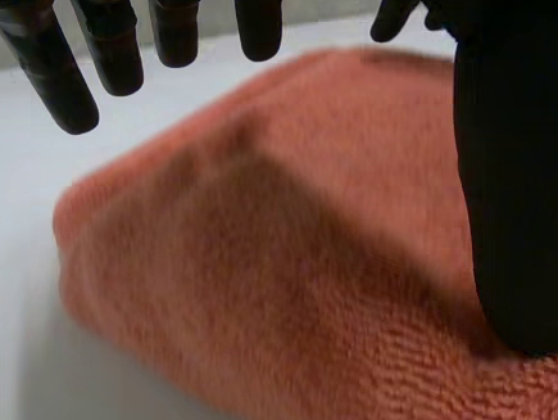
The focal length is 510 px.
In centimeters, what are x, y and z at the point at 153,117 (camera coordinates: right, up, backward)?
(-11.0, 8.0, -44.8)

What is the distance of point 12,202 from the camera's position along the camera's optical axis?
33.7cm

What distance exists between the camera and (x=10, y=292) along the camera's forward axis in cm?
27.2

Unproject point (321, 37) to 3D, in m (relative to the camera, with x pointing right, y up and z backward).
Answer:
(0.055, 0.220, -0.668)

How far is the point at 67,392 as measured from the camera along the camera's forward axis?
0.225 meters

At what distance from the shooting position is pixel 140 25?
2.147 feet

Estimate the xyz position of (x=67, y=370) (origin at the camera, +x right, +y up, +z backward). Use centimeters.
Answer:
(-10.1, -7.7, -23.5)

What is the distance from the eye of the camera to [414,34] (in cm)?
67.0

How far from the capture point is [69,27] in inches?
24.81

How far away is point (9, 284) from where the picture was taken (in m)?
0.277

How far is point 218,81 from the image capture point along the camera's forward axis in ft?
1.728

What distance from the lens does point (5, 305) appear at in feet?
0.871
